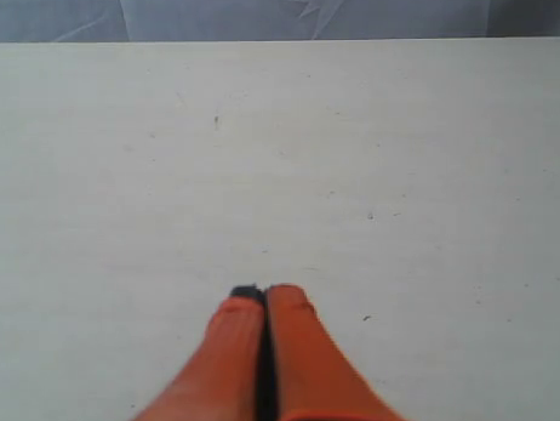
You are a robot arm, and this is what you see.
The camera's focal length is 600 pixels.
How much farther away does point (222, 118) sit than point (47, 390) in centimetres? Reply in plain English.
=> Estimated 21.4 cm.
How far does point (280, 130) lie from the point of view of this shot in centimetres? Reply in plain English.
=> Depth: 50.7 cm.
In this image, which is closer: point (213, 284) or point (533, 96)? Reply in plain English.
=> Point (213, 284) is closer.
whats closer to the camera point (207, 143) or point (421, 50)
Reply in plain English.
=> The closer one is point (207, 143).
